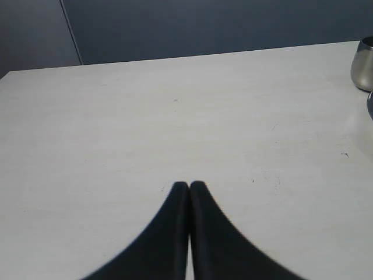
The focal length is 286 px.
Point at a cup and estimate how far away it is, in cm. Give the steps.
Location: (362, 64)
Edges: (361, 39), (361, 89)
Size in pixels = 89 - 39 = 50 px
True size: about 8.6 cm
Depth = focal length * true size / size in pixels = 286 * 8.6 / 50 = 49.2 cm
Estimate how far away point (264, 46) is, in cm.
96.7
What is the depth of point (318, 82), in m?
0.549
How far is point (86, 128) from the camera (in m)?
0.483
